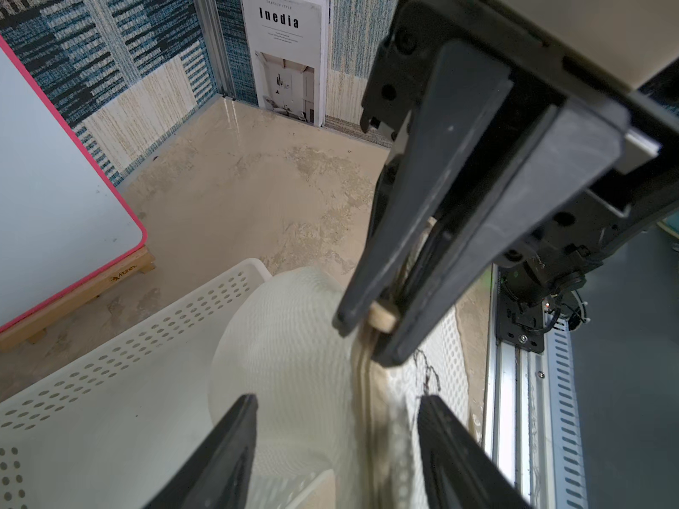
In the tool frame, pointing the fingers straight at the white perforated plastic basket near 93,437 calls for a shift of 30 cm to the left and 26 cm down.
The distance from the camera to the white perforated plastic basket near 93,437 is 34 cm.
